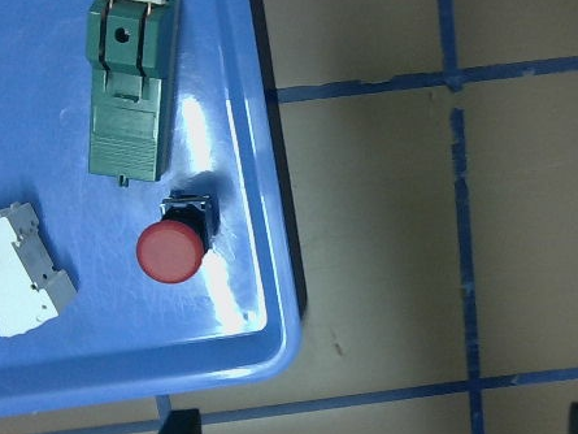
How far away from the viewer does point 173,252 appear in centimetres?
35.6

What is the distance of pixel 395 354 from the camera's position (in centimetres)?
45.9

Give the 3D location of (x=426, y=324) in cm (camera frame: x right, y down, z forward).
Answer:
(10.4, 8.1, 45.2)

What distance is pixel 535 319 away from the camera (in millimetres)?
449

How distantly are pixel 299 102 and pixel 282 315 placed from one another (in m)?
0.148

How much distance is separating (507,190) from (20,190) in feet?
1.119

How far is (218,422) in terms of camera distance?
47.7 cm

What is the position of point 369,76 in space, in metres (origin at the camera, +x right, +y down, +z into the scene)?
(0.055, -0.096, 0.404)

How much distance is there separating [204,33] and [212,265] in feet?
0.531

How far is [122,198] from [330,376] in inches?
8.01

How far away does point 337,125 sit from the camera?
0.413 m

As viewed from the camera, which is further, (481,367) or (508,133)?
(481,367)

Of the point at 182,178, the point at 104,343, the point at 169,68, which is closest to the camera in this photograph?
the point at 169,68

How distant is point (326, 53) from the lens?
0.400 metres

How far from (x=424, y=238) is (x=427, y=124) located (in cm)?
8.3

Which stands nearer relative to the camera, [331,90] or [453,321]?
[331,90]

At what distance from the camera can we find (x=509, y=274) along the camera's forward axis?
0.440 m

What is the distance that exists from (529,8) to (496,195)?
0.424 ft

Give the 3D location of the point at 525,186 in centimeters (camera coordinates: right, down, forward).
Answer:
(17.0, -2.2, 42.1)

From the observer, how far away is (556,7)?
388mm

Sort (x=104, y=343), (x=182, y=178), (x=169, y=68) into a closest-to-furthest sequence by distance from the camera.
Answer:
(x=169, y=68) < (x=182, y=178) < (x=104, y=343)

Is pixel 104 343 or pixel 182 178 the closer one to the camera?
pixel 182 178

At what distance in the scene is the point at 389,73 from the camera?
40.3cm
